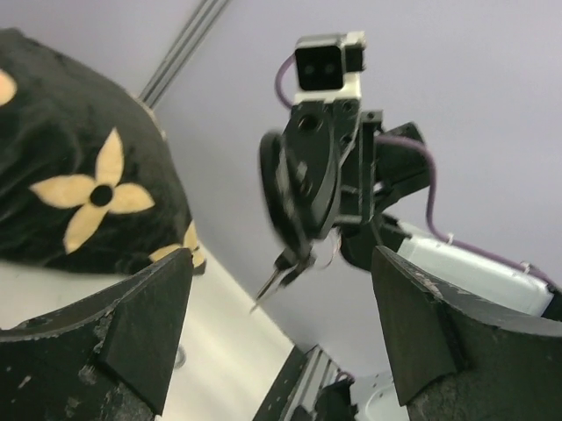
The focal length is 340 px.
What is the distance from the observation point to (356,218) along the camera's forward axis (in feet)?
0.881

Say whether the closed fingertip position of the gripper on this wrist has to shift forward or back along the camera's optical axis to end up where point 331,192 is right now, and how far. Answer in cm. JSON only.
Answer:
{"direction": "forward", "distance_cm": 2.8}

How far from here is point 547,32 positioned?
0.614 meters

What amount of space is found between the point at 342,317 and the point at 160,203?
48.8 centimetres

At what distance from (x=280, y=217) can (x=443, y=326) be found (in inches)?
3.72

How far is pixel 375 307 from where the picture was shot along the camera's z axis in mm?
768

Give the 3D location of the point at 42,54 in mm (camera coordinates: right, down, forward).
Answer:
(-310, -197, 431)

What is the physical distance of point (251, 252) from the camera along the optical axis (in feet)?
2.762

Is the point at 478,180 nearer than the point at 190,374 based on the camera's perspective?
No

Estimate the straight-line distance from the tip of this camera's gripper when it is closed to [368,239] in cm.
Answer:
22.2

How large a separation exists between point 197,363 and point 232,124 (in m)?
0.528

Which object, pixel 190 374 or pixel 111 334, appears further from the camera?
pixel 190 374

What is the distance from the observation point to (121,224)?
49.7 centimetres

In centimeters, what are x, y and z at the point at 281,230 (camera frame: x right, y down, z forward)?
(-0.2, 1.0, 17.1)

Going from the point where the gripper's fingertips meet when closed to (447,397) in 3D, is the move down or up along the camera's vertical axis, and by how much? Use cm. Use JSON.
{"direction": "down", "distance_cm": 2.5}

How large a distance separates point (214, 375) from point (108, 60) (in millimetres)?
654

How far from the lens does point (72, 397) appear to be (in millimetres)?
66

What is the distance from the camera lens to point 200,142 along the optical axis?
2.777 ft

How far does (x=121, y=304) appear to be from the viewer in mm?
86

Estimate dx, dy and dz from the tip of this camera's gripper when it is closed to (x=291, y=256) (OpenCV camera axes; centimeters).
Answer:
(0.6, 0.8, 5.4)

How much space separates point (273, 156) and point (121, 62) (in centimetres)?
73.9

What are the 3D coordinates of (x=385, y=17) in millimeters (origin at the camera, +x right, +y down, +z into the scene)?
(202, -390, 690)

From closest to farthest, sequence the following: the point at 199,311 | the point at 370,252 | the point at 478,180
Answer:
1. the point at 370,252
2. the point at 199,311
3. the point at 478,180

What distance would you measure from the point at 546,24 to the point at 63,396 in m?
0.837

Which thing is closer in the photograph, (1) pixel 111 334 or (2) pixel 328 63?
(1) pixel 111 334

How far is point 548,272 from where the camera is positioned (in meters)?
0.663

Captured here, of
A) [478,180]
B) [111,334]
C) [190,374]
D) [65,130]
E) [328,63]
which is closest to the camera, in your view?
[111,334]
